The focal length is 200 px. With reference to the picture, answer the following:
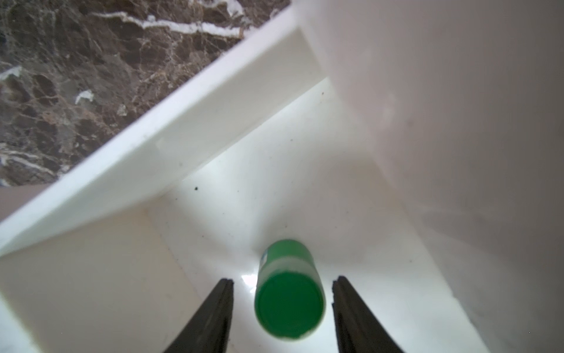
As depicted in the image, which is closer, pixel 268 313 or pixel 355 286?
pixel 268 313

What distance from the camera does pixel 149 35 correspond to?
0.124m

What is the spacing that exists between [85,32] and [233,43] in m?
0.092

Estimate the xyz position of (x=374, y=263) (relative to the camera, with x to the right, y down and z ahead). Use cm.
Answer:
(6.0, 5.1, 12.6)

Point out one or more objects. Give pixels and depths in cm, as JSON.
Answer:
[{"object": "green paint can", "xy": [288, 305], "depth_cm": 8.4}]

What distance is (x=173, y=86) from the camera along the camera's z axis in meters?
0.126

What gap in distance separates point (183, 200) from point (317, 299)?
0.306 feet

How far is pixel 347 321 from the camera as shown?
7.5 cm

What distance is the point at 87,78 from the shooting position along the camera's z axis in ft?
0.411

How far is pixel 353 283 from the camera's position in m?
0.127

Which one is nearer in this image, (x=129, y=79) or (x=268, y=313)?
(x=268, y=313)

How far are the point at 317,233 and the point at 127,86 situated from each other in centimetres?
14.9

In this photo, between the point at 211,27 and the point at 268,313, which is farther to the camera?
the point at 211,27

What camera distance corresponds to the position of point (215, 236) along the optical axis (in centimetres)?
12.6

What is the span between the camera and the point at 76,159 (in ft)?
0.422

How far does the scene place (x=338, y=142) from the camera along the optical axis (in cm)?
12.1

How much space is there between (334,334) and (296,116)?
0.132 m

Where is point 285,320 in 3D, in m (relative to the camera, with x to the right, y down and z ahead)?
(0.002, 0.057, 0.085)
